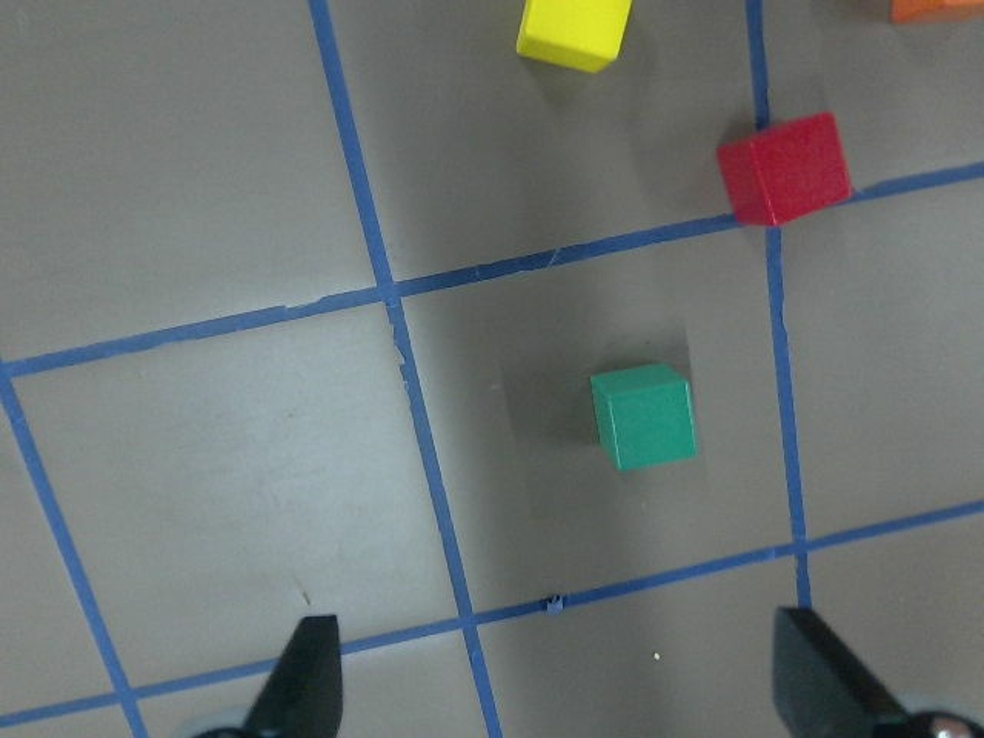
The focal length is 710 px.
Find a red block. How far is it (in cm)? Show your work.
Position in the image: (784, 172)
Edges: (773, 128), (800, 216)
Size in the image = sqrt((800 - 773)^2 + (216 - 128)^2) = 92 px
Real size: about 5.5 cm
Distance from the camera = focal length * real size / size in the image = 710 * 5.5 / 92 = 42.4 cm
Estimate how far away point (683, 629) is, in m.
0.534
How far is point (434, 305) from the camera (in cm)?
47.5
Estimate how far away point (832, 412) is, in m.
0.511
